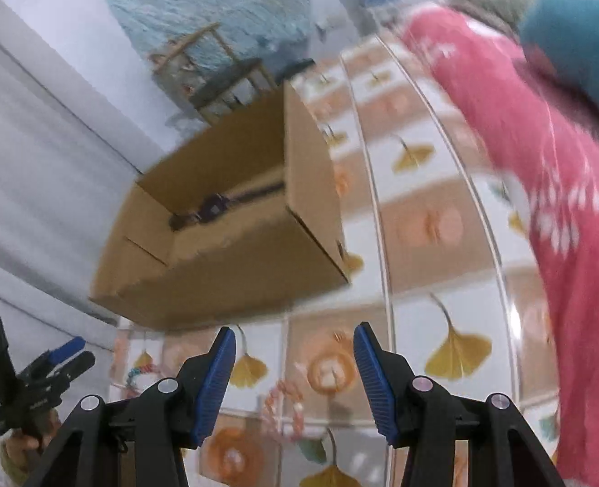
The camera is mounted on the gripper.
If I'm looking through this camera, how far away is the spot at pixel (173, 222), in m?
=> about 0.448 m
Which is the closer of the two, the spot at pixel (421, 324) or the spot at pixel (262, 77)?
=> the spot at pixel (421, 324)
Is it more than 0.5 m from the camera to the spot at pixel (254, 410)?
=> nope
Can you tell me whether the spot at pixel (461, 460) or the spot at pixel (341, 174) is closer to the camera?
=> the spot at pixel (461, 460)
